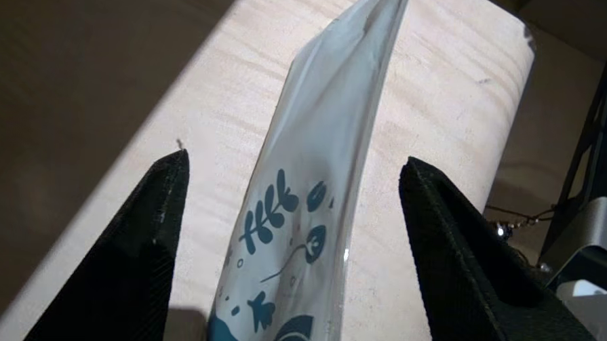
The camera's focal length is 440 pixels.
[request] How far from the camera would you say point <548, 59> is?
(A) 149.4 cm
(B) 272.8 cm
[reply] A
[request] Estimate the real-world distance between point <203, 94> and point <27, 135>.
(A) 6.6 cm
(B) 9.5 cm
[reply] B
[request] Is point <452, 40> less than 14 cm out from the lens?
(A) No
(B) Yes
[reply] A
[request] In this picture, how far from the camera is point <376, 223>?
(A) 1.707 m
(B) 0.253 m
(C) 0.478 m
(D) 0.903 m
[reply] B
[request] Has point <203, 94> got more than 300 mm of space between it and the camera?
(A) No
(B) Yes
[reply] A
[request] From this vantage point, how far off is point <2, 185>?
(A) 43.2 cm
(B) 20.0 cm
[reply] B
